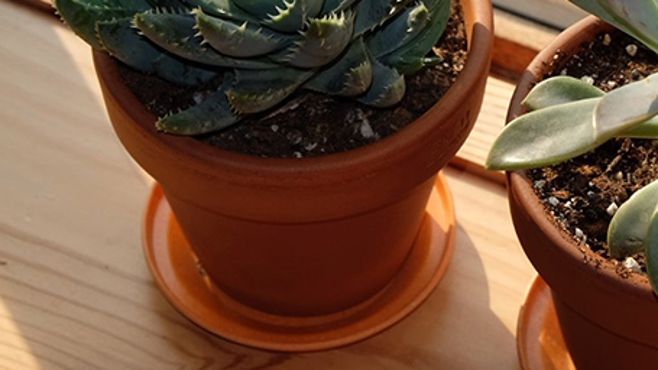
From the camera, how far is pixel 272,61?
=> Close to 0.567 m.
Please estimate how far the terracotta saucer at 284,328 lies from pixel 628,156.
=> 0.123 m
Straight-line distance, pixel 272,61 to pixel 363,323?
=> Just about 0.112 m.
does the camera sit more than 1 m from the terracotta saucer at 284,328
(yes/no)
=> no
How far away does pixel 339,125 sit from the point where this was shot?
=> Pixel 339,125 sits about 0.594 m away.
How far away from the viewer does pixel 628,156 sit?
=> 0.597 m, roughly.
